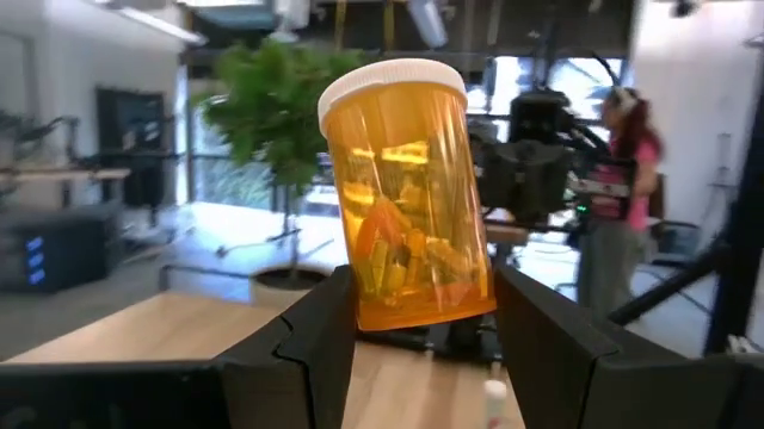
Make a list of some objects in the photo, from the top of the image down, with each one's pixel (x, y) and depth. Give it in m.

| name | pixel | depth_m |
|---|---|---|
| green potted tree | [265, 111] | 0.461 |
| wooden desk | [42, 174] | 2.610 |
| black computer tower | [39, 252] | 2.488 |
| wooden desk | [390, 387] | 0.553 |
| small white bottle | [496, 391] | 0.462 |

